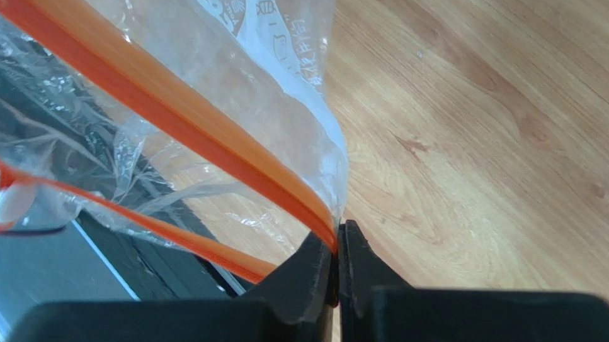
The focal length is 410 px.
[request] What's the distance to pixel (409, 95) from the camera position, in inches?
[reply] From where the picture was taken, pixel (409, 95) is about 10.5 inches away.
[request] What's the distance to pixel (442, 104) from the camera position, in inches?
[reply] From where the picture was taken, pixel (442, 104) is about 10.1 inches away.
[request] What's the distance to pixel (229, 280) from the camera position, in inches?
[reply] From where the picture was taken, pixel (229, 280) is about 15.9 inches away.
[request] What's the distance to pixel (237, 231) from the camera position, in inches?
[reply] From where the picture was taken, pixel (237, 231) is about 14.9 inches away.
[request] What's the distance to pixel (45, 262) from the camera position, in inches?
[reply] From where the picture was taken, pixel (45, 262) is about 23.0 inches away.
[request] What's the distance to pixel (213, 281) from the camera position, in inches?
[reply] From where the picture was taken, pixel (213, 281) is about 16.2 inches away.
